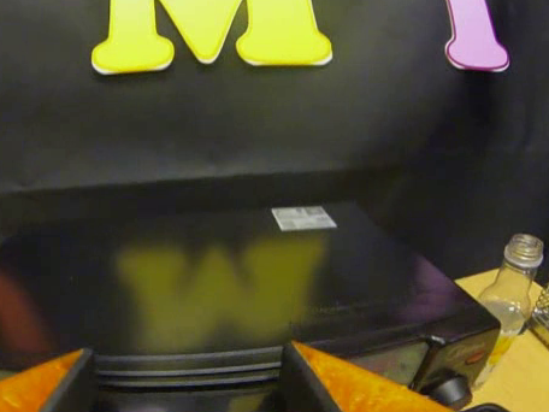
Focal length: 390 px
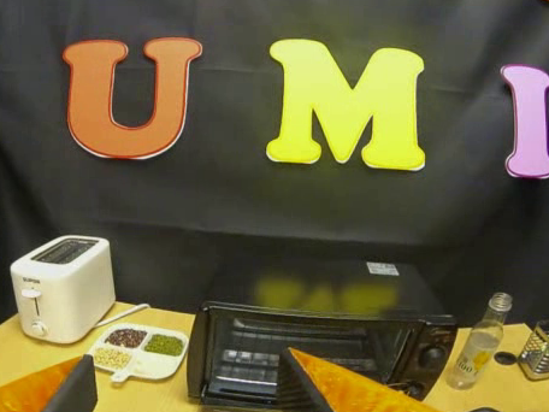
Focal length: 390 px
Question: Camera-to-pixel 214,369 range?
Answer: The camera is separated from pixel 214,369 by 465 mm.

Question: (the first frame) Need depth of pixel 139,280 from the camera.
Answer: Pixel 139,280 lies at roughly 205 mm from the camera.

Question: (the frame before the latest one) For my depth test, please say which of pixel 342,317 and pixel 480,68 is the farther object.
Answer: When pixel 342,317 and pixel 480,68 are compared by camera distance, the farther is pixel 480,68.

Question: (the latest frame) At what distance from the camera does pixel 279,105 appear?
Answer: The camera sees pixel 279,105 at a depth of 758 mm.

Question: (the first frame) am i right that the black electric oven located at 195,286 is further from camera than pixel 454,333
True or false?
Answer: True.

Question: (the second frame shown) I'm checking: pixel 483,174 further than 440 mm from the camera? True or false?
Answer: True.

